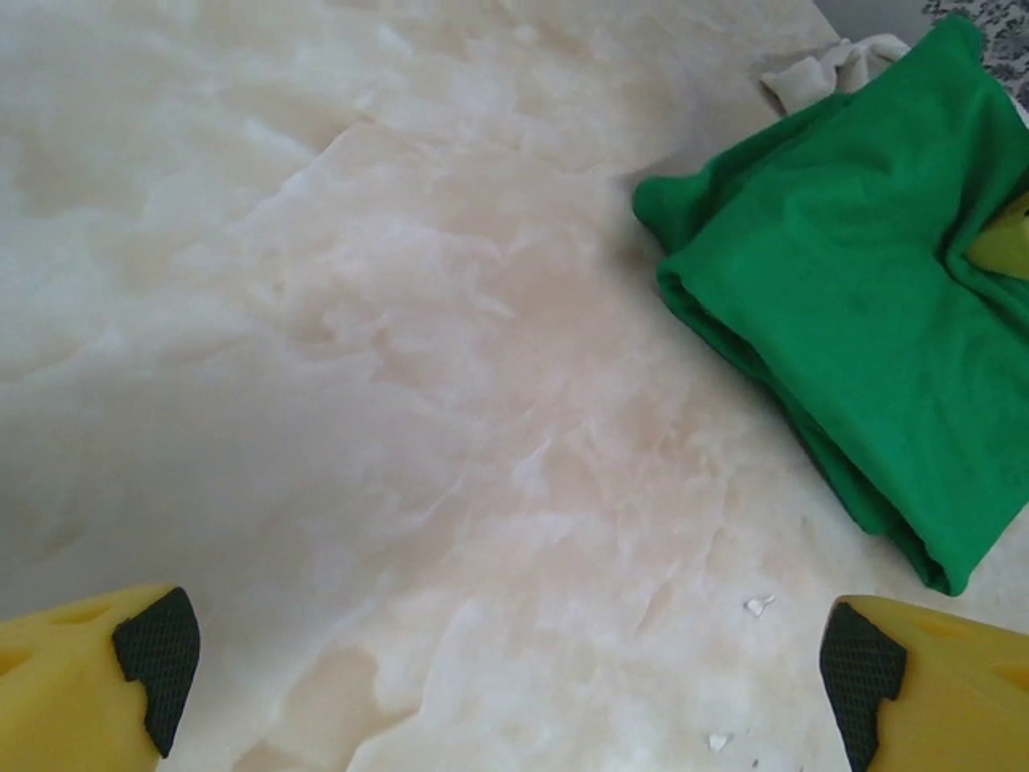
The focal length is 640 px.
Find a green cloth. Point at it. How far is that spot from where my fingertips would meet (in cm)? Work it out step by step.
Where the fingertips would meet: at (509, 622), depth ≈ 9.4 cm
Green cloth: at (815, 242), depth ≈ 24.5 cm
Forward = object depth - fingertip depth = 24.5 - 9.4 = 15.1 cm
Right of the fingertips ≈ 12.1 cm
Down from the fingertips ≈ -9.2 cm
Distance = √(forward² + right² + down²) = √(15.1² + 12.1² + (-9.2)²) = 21.4 cm
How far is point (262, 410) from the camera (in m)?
0.180
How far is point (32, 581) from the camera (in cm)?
14.1
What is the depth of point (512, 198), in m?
0.262
